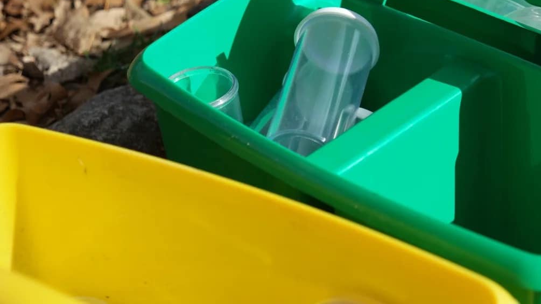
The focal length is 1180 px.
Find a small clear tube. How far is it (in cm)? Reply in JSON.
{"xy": [212, 87], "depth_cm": 59.1}
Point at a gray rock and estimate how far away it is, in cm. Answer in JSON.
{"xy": [117, 121], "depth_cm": 71.8}
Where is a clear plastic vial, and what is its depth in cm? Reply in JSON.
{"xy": [323, 79], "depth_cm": 60.0}
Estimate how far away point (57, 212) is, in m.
0.53
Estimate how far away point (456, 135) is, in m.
0.57
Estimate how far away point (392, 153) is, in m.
0.53
